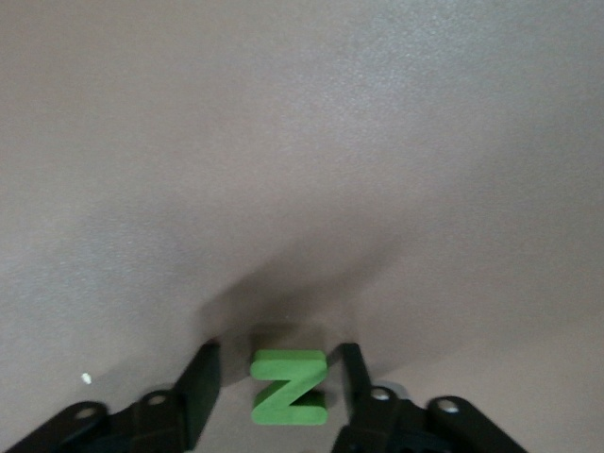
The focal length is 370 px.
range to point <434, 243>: 14.8 centimeters
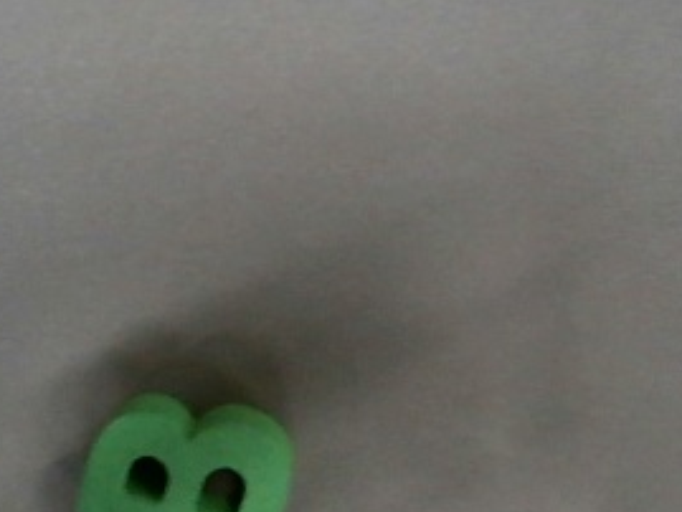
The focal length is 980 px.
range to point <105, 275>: 15.3 centimeters
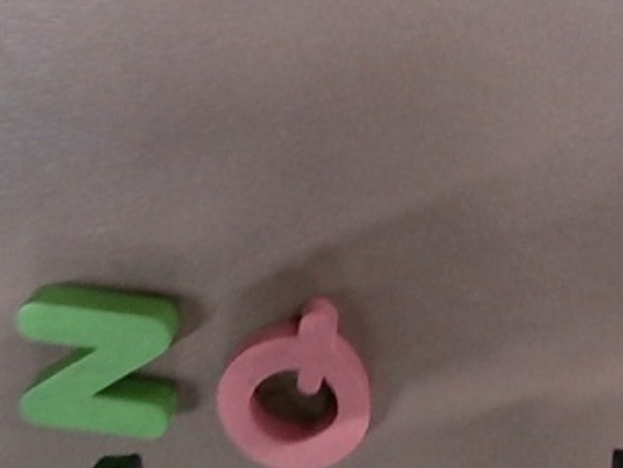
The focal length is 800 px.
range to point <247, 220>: 17.1 centimeters
